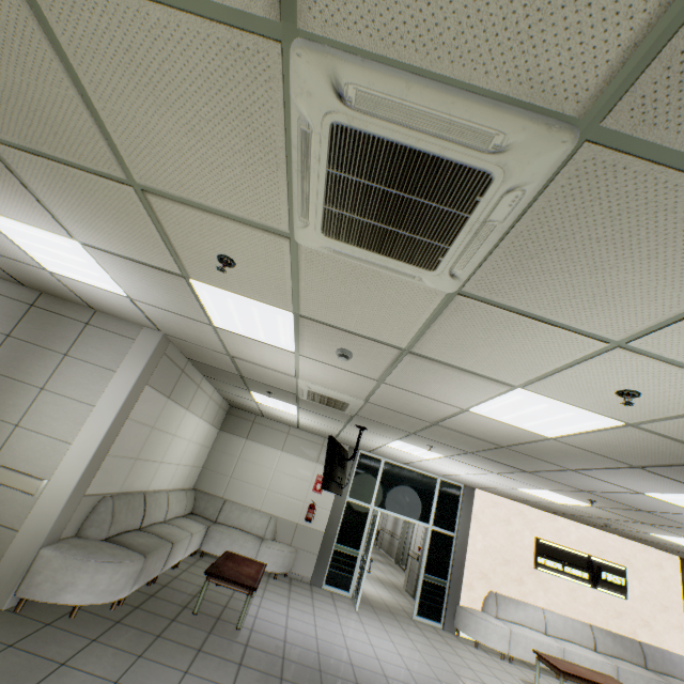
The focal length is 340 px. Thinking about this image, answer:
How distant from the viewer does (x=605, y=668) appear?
24.1 feet

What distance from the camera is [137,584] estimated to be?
4.47 meters

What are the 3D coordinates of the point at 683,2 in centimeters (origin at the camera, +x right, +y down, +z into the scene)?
(81, -81, 81)

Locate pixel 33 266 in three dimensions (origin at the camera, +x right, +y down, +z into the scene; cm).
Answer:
(-355, -87, 394)

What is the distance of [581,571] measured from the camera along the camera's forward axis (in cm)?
880

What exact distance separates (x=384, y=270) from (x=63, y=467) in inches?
177

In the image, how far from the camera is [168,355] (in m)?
5.18

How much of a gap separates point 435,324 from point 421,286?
434 millimetres

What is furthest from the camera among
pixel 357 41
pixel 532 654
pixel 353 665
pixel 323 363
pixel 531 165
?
pixel 532 654

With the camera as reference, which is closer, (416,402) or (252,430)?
(416,402)

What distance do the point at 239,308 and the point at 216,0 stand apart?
2.32 m

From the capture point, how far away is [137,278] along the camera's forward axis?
10.9ft

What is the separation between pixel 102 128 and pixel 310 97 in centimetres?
124

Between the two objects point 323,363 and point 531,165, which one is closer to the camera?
point 531,165

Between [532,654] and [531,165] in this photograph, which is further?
[532,654]

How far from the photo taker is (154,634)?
3967 mm

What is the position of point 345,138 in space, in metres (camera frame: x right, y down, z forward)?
(0.01, -0.78, 1.30)

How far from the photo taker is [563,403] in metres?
2.95

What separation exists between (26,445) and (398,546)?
16.4 meters

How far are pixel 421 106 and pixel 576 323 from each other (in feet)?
4.93

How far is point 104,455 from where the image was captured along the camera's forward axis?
14.3 feet

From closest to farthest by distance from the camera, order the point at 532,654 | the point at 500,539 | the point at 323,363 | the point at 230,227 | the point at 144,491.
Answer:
the point at 230,227, the point at 323,363, the point at 144,491, the point at 532,654, the point at 500,539

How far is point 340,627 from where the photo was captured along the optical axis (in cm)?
604
